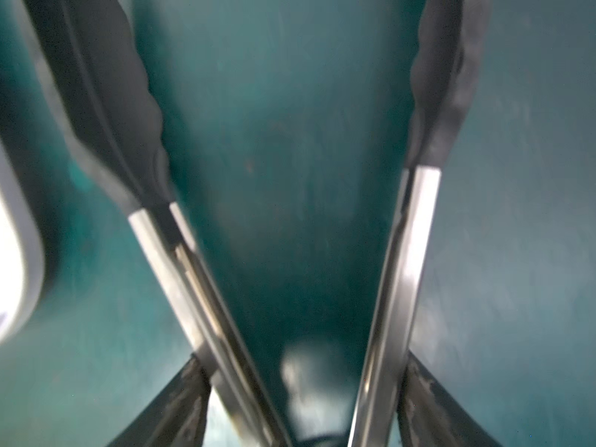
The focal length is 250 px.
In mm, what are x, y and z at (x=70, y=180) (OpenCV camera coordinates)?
(-90, -16, 99)

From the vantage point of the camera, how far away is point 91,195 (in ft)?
0.325

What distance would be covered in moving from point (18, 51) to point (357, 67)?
12.9 cm

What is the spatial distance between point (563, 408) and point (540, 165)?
3.40 inches

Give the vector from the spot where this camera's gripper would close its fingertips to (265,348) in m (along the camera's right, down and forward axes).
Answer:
(-0.014, -0.002, 0.004)

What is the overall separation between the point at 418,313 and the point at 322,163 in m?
0.064

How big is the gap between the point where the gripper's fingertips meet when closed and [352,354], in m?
0.020

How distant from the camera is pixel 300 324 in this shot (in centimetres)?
9.9

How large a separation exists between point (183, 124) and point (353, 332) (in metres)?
0.099

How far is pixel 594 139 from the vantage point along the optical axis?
87mm

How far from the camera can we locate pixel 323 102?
3.59 inches

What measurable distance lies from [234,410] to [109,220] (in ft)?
0.266

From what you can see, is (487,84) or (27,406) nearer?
(487,84)

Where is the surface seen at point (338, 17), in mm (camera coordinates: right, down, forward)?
(14, -69, 88)

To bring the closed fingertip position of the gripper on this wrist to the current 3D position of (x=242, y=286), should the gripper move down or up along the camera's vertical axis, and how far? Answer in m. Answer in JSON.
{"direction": "up", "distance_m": 0.026}

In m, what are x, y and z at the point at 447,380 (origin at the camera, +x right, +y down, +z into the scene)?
(0.058, 0.056, 0.097)

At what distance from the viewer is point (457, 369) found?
0.097 metres

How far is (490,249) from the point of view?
3.63 inches

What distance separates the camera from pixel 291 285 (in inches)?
3.84

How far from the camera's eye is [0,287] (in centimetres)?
10.0

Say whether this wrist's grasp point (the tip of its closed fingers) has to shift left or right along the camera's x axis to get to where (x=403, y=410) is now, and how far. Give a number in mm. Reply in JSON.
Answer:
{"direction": "right", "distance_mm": 33}

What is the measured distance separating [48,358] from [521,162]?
199mm

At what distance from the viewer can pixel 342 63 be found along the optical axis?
90 mm
